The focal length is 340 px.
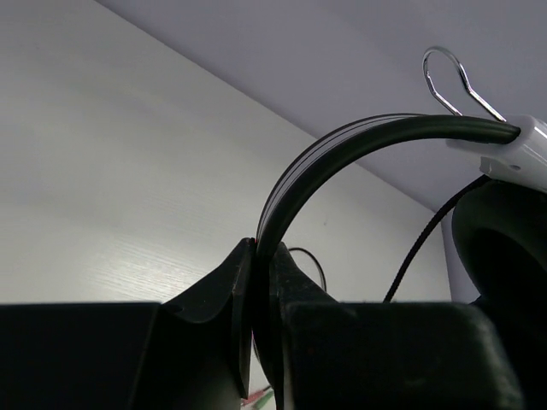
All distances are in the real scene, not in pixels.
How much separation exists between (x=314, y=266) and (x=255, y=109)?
313 mm

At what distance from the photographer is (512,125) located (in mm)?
118

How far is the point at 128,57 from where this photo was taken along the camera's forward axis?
0.50m

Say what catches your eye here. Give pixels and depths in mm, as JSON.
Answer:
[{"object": "headband", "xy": [342, 149], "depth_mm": 112}]

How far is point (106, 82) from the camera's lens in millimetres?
464

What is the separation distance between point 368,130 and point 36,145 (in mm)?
415

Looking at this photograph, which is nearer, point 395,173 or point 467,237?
point 467,237

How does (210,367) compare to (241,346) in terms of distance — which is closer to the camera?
(210,367)

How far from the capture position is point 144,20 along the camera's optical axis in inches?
20.55

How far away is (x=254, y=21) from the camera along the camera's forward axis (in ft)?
1.67

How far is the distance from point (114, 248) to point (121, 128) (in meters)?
0.17

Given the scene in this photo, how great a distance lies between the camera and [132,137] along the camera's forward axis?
461 millimetres

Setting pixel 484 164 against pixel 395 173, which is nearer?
pixel 484 164

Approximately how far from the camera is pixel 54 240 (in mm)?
364

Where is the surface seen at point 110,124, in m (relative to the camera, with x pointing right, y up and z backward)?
(-0.223, 0.116, -0.448)

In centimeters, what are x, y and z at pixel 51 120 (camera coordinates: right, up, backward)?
(-27.4, 11.0, -40.4)

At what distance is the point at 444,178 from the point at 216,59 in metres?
0.60

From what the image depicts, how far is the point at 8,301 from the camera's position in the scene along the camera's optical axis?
0.33 meters
